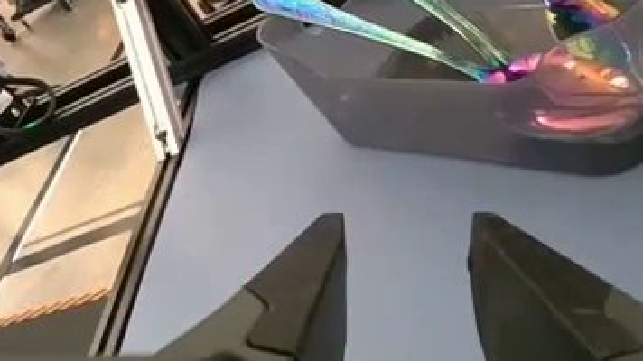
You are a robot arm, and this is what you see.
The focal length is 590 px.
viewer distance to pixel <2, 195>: 2.70 metres.
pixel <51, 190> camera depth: 2.52 metres.
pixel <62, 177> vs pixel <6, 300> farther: Pixel <62, 177>.
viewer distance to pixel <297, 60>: 0.31 metres.
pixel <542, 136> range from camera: 0.25 metres.
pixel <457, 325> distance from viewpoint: 0.24 metres.
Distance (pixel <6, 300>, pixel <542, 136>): 2.20 metres.
